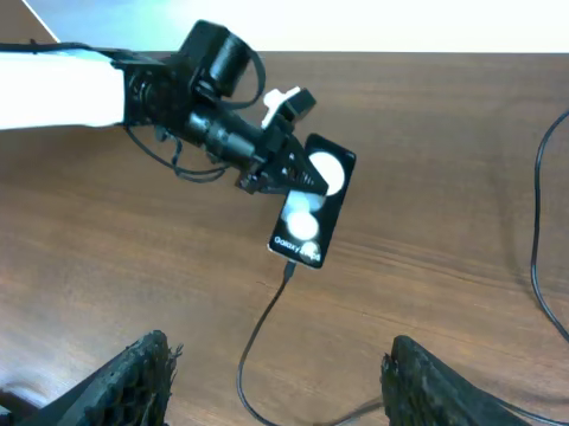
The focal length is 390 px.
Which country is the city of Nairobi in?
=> Nairobi is in Kenya.
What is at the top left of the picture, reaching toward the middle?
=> A robot arm with a gripper
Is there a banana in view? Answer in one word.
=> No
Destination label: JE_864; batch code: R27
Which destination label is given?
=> The destination label is JE_864.
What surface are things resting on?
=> A brown wooden tabletop
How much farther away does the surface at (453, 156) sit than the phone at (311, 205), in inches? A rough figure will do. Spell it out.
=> three inches
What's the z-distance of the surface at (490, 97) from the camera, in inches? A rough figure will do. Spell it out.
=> twenty-four inches
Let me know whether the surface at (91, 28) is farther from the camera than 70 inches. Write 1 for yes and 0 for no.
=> 0
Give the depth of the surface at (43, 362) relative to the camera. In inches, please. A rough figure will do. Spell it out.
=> twenty-one inches
